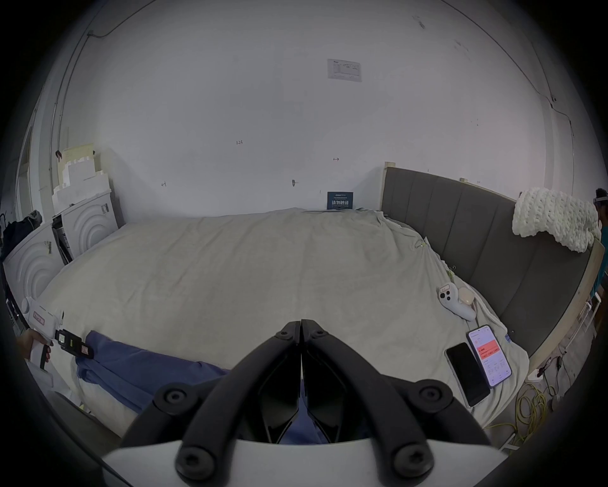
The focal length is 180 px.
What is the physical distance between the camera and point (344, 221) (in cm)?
90.4

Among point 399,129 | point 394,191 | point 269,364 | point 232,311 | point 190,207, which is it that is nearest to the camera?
point 269,364

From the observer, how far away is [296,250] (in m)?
0.64

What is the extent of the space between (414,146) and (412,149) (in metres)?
0.03

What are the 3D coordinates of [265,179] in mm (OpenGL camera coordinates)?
(-252, 410, -1090)

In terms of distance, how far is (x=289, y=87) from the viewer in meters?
0.83

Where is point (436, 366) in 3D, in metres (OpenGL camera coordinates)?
(0.264, -0.245, -0.238)

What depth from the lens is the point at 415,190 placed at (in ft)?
2.33

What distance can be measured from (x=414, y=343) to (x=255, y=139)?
1216 millimetres

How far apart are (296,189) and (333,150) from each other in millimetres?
352

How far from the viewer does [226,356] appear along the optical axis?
0.29 metres

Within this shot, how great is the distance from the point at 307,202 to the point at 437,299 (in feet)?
3.13

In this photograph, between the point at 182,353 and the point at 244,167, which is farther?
the point at 244,167

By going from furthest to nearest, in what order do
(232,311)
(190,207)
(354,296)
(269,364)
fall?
1. (190,207)
2. (354,296)
3. (232,311)
4. (269,364)

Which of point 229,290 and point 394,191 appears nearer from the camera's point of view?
point 229,290

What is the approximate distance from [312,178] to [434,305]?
978 mm

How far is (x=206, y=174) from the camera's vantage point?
1.04m

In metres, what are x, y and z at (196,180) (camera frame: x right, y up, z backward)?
(-0.744, 0.437, -1.045)

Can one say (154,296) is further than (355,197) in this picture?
No

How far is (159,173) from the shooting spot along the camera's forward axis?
38.83 inches

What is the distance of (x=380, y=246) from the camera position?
2.129 feet

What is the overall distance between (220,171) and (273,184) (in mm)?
366

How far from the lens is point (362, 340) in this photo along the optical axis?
0.33 meters
